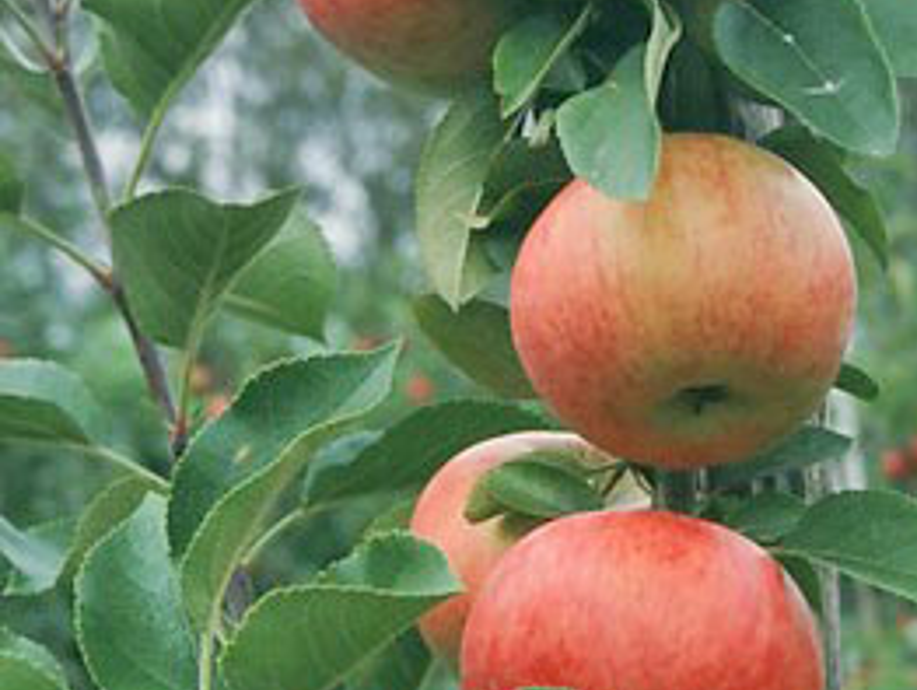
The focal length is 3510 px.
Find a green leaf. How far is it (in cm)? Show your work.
Position in the image: (260, 460)
Edge pixels: (183, 593), (390, 348)
Span in pixels = sqrt((390 - 183)^2 + (593 - 348)^2) = 321 px
Actual span ≈ 6.8 cm
Distance from the camera = focal length * actual span / span in pixels = 3510 * 6.8 / 321 = 74.4 cm
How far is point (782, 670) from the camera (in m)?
0.719
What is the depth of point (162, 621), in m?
0.740
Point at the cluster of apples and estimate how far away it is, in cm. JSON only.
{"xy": [607, 292], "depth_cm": 70.9}
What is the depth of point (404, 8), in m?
0.764
